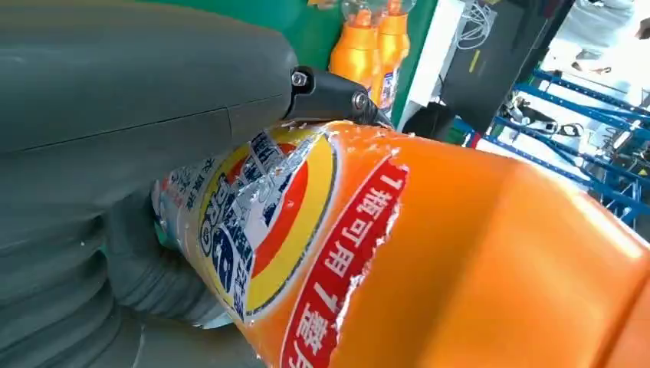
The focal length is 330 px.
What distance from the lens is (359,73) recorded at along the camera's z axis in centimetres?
43.0

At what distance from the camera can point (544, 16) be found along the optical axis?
0.708 metres
